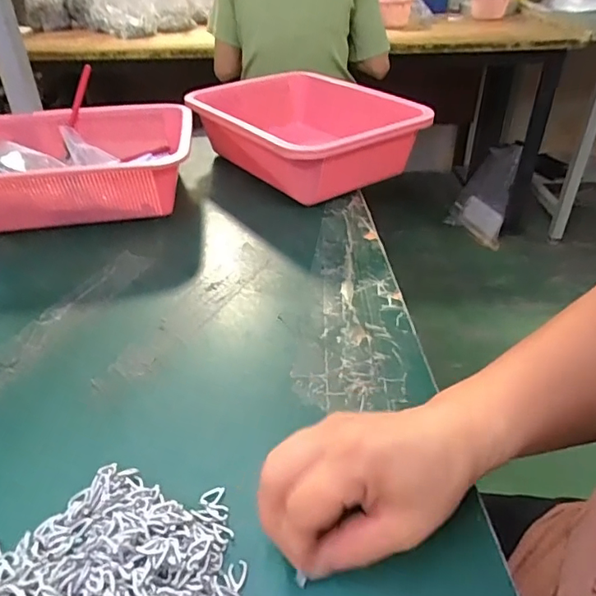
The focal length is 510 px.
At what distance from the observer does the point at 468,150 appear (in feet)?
8.198

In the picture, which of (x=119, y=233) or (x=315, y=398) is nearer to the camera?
(x=315, y=398)

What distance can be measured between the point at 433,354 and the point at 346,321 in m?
1.075

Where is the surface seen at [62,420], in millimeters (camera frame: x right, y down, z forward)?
(-166, 86, 363)

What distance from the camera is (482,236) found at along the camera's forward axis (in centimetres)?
199.8

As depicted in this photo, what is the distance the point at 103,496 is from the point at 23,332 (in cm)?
20.1

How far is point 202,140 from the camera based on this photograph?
75.8 centimetres

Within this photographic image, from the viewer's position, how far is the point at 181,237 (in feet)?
1.895

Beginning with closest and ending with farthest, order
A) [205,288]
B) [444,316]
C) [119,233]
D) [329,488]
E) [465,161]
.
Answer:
[329,488] < [205,288] < [119,233] < [444,316] < [465,161]

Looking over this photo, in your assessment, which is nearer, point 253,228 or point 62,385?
point 62,385

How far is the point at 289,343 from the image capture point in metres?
0.422

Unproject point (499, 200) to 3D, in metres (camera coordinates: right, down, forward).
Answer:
(0.793, -0.383, 1.991)

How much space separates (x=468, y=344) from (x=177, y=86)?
3.583 feet

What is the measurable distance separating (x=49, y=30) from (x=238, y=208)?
55.58 inches

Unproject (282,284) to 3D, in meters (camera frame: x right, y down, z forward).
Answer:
(-0.015, -0.014, 0.488)

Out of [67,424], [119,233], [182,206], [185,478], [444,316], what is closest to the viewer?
[185,478]

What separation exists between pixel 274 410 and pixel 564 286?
177.5 cm

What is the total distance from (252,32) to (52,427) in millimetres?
1082

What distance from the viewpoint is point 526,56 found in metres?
1.618

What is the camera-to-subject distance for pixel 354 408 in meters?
0.363

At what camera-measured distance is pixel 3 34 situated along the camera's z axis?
0.602 m

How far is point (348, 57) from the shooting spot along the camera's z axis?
4.145 ft

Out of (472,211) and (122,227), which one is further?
(472,211)
